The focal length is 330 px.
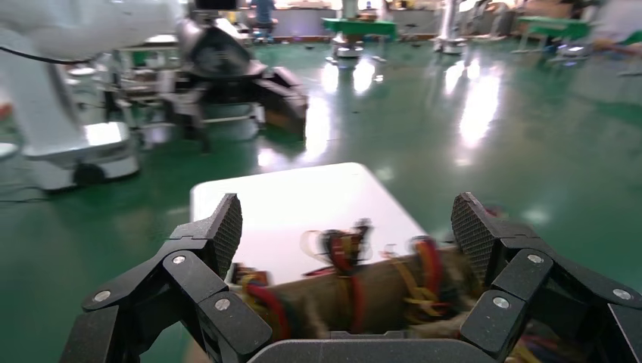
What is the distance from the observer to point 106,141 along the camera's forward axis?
5.685 ft

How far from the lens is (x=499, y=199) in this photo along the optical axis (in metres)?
1.957

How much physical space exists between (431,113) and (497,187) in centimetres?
119.7

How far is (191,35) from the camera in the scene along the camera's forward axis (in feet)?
1.200

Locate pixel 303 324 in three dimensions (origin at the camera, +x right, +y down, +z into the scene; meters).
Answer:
(-0.022, 0.157, 0.369)

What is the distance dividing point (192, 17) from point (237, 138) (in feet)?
7.107

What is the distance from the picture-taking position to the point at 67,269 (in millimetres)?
1312

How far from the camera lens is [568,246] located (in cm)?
165.4

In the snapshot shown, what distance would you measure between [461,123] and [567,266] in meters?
3.068

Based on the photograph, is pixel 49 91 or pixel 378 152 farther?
pixel 378 152

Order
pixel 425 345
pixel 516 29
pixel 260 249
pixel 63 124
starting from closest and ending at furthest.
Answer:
pixel 425 345 < pixel 260 249 < pixel 63 124 < pixel 516 29

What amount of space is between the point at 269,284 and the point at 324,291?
0.064 metres

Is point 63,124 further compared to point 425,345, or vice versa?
point 63,124

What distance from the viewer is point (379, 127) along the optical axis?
107.91 inches

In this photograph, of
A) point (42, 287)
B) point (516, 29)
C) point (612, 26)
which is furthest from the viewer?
point (516, 29)

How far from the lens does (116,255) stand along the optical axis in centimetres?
138.9

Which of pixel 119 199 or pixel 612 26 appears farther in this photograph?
pixel 612 26

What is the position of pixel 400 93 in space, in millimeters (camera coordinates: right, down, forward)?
(828, -980, 3513)

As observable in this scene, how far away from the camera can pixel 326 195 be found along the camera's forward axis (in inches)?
38.67

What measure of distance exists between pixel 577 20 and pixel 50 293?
679.9 centimetres

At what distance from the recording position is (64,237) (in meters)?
1.465

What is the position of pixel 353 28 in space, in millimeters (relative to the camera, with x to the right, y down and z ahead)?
(434, -2269, 4749)

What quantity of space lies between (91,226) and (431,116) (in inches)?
104.73
